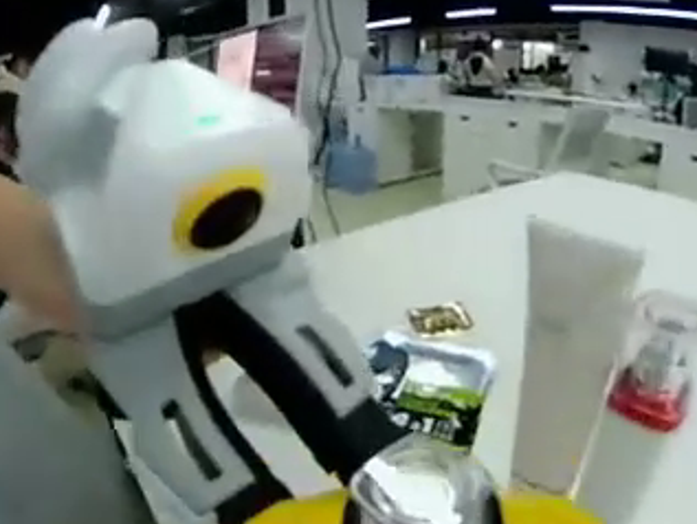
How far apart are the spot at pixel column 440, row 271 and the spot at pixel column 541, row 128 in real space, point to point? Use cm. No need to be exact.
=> About 216 centimeters
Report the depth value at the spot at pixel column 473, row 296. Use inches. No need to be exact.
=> About 21 inches
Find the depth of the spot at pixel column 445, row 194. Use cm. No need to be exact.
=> About 320 centimeters
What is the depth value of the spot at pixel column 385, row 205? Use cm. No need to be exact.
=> About 337 centimeters
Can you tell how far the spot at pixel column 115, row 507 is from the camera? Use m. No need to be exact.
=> About 0.27 meters
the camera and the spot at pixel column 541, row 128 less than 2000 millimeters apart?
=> No
